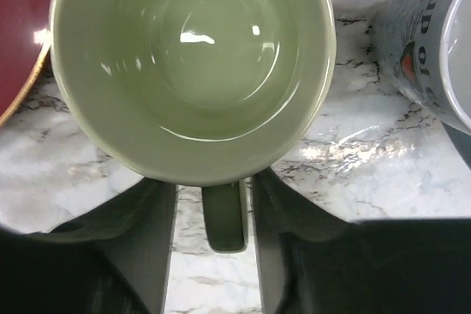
Operator: To set a block down between the green mug at (192, 20) and the printed mug at (435, 33) in the image, which side of the green mug at (192, 20) should it go on, right or left?
A) left B) right
Robot: B
Operator: Suppose the green mug at (192, 20) is rotated so it points at the printed mug at (435, 33). Does it then point left or right in the camera's view?
A) left B) right
Robot: B
Operator: Moving straight from the camera at a steady speed, which of the green mug at (192, 20) or the printed mug at (435, 33) would be reached later?
A) the printed mug B) the green mug
Robot: B
